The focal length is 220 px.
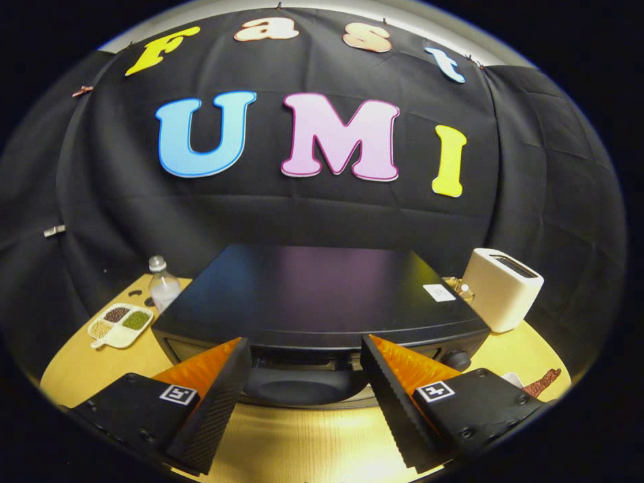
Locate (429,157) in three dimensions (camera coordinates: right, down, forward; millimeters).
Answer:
(382, -339, 668)

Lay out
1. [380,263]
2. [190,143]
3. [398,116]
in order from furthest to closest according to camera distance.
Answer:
[398,116] → [190,143] → [380,263]

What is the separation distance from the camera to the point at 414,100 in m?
0.587

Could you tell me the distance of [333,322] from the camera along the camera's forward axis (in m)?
0.174

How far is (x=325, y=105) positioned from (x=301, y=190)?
0.322 meters

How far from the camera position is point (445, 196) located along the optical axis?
725 mm

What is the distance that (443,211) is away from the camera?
0.742 metres

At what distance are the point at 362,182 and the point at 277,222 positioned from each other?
0.293 metres

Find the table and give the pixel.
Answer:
(297,445)

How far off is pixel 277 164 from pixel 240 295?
1.660 ft

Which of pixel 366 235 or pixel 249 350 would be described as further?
pixel 366 235

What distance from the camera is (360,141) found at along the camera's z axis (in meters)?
0.616

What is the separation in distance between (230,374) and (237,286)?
142 millimetres

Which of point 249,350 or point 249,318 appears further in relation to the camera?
point 249,318

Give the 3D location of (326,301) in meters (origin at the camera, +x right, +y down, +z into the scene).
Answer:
(0.004, 0.065, 0.204)

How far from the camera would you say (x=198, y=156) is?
20.89 inches

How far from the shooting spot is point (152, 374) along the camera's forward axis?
213mm

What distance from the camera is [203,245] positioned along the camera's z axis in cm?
61.6
